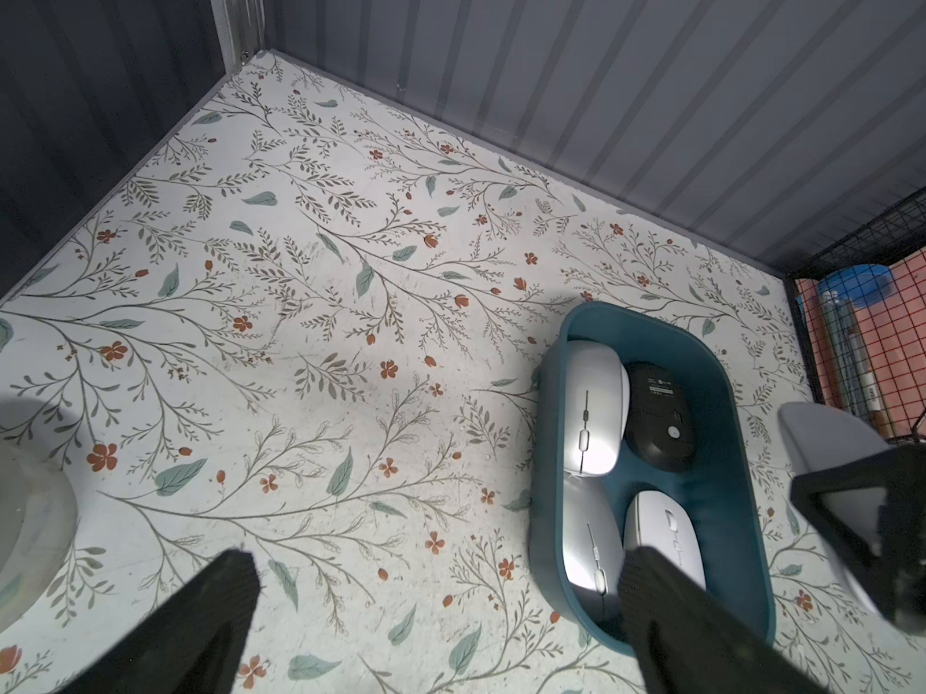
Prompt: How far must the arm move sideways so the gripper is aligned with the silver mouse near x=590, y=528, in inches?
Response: 4.7 inches right

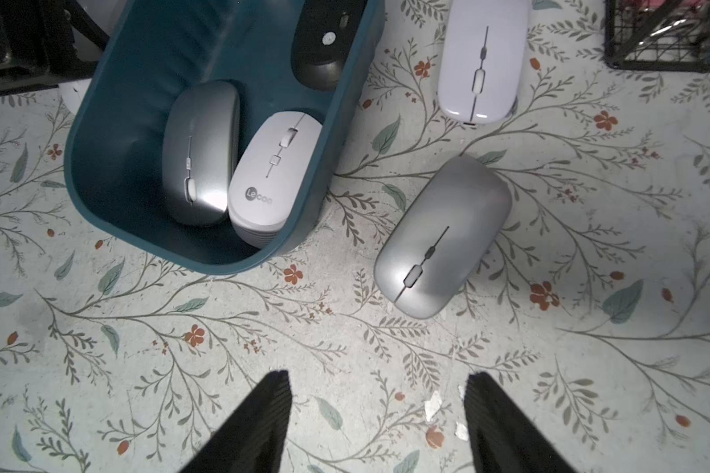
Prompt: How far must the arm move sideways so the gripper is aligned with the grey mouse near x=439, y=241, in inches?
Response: 1.4 inches right

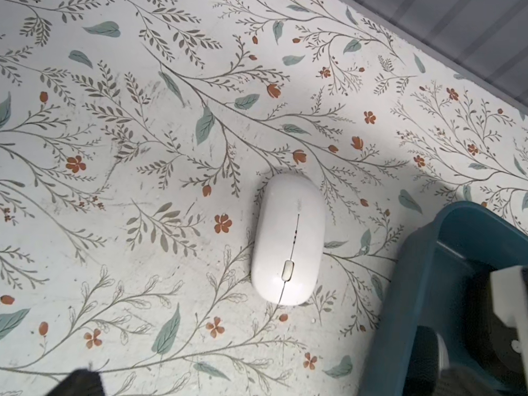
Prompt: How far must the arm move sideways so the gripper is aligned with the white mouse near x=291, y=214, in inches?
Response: 0.9 inches right

